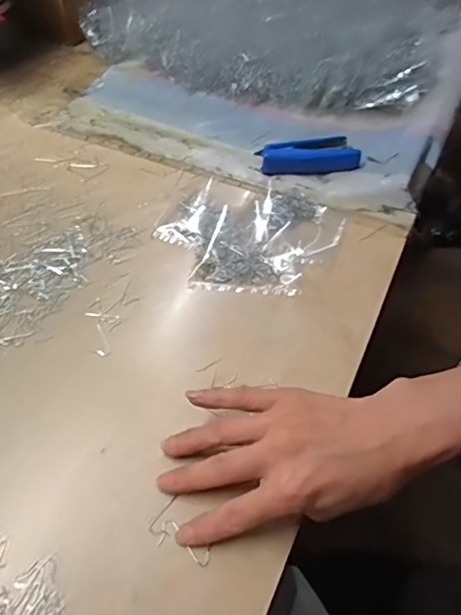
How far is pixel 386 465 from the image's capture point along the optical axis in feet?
1.049

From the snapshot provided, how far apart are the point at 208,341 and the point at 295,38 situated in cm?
40.9

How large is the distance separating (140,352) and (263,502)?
0.159m

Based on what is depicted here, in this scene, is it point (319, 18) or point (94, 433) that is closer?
point (94, 433)

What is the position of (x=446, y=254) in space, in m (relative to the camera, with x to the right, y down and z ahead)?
(0.271, -0.069, 0.696)

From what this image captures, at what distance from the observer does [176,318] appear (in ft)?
1.451

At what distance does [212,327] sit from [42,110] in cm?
37.3

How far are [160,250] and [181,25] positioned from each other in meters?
0.333

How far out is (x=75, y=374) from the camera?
1.333 feet

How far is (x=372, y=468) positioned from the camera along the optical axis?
0.318 meters

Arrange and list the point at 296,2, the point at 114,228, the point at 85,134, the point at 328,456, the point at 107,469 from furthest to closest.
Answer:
the point at 296,2 > the point at 85,134 > the point at 114,228 > the point at 107,469 > the point at 328,456

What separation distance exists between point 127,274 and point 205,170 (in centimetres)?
15.4

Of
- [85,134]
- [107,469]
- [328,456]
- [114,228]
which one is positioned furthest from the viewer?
[85,134]

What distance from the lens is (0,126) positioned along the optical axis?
0.589 metres

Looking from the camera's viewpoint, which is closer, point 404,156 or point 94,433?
point 94,433

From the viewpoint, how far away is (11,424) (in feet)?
1.246

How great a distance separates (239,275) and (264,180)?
0.416ft

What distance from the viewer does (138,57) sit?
25.69 inches

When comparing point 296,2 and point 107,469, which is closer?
point 107,469

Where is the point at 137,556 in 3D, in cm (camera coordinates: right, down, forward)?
(-6.0, 15.6, 33.7)

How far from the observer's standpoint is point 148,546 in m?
0.340

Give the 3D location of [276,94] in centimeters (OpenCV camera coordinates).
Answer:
(5.3, -25.2, 61.5)

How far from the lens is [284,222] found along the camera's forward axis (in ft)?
1.635
